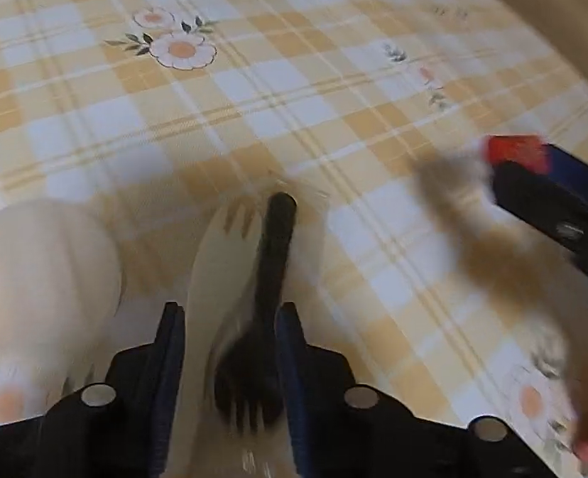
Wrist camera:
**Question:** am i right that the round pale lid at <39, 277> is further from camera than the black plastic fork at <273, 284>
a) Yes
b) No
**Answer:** b

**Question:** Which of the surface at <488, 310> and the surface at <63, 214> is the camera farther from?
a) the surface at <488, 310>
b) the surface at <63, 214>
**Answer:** a

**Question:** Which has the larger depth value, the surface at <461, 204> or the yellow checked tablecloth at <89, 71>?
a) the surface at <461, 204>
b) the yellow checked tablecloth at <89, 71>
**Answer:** a

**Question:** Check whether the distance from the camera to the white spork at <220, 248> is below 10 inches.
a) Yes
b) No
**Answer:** a

